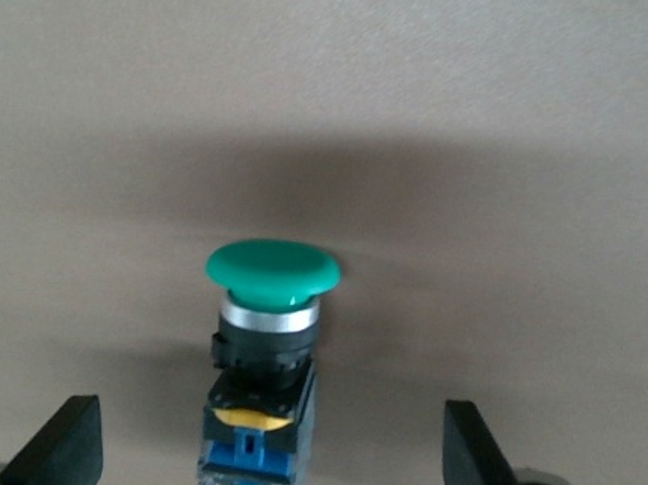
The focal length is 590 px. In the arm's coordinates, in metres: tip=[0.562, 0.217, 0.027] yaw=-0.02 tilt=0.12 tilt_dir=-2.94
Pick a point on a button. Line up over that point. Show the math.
Button: at (269, 366)
Spot straight below the gripper: (278, 414)
Error right in the image ≈ -0.002 m
Error up in the image ≈ 0.013 m
Image right, in the arm's axes = (cos(yaw), sin(yaw)) = (cos(-0.02), sin(-0.02)) = (1.000, -0.020)
Image up, in the arm's axes = (-sin(yaw), cos(yaw)) = (0.020, 1.000)
Move = error right × image right + error up × image up = -0.002 × (1.000, -0.020) + 0.013 × (0.020, 1.000) = (-0.002, 0.013) m
New position = tip + move = (0.562, 0.217) + (-0.002, 0.013) = (0.560, 0.230) m
Distance to move = √((-0.002)² + 0.013²) = 0.013 m
Lined up already (within 0.02 m)? 0.013 < 0.02, so yes
